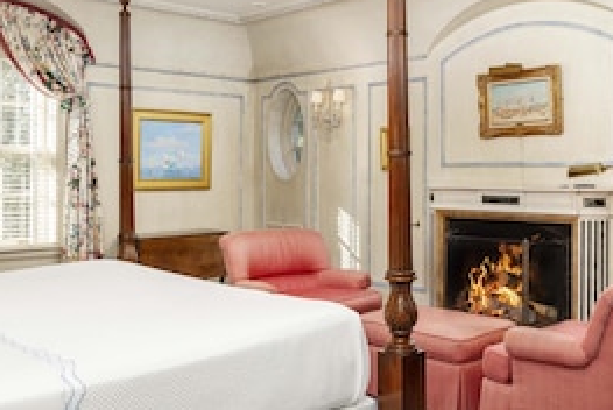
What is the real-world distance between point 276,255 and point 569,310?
209cm

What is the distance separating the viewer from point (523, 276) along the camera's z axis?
5349mm

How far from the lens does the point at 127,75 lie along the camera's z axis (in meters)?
4.75

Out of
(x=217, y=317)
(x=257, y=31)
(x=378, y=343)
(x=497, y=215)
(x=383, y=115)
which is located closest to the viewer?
(x=217, y=317)

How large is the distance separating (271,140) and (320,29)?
1.30 metres

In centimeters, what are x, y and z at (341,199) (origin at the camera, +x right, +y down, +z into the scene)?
(33, -6, 693)

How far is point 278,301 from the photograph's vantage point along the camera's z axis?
300cm

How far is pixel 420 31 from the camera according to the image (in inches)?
237

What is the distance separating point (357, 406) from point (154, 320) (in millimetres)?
752

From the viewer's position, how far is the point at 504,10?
5.54 metres

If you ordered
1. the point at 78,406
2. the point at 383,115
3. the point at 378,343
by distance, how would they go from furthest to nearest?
the point at 383,115
the point at 378,343
the point at 78,406

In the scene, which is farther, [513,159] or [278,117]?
[278,117]

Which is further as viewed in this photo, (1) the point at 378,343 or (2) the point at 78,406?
(1) the point at 378,343

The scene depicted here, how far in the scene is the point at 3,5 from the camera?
639 centimetres

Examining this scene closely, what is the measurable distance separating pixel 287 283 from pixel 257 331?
300cm

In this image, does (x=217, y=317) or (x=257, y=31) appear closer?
(x=217, y=317)

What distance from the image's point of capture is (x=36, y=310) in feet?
9.77

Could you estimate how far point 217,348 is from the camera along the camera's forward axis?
2.38 meters

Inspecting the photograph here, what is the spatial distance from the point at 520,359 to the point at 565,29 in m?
2.66

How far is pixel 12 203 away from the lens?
6710 mm

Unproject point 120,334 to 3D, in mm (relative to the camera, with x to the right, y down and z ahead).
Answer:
(-564, 394, 2516)

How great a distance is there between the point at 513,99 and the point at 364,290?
1.76m

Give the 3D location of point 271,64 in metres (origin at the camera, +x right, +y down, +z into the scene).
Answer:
(-0.32, -1.37, 7.56)
